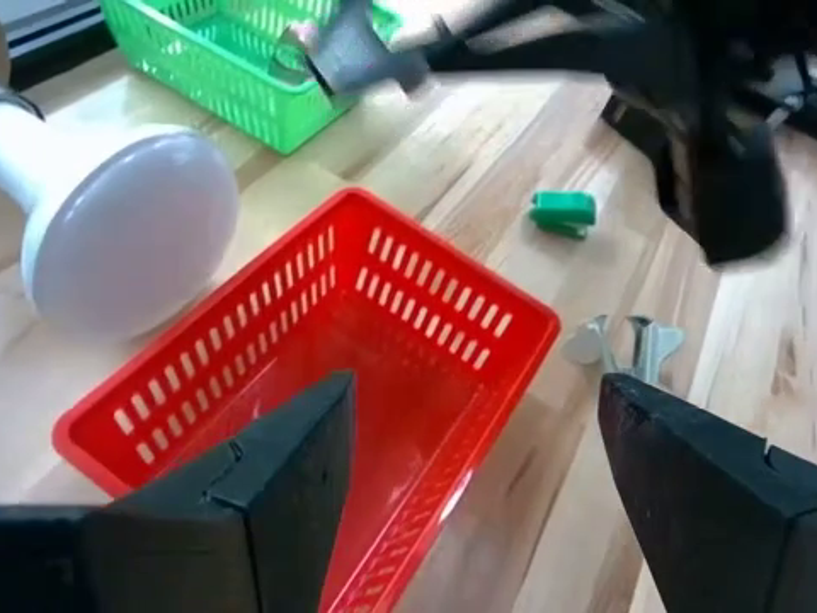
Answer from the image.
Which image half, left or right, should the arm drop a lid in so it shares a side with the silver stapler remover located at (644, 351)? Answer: right
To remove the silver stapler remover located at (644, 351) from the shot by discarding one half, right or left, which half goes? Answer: right
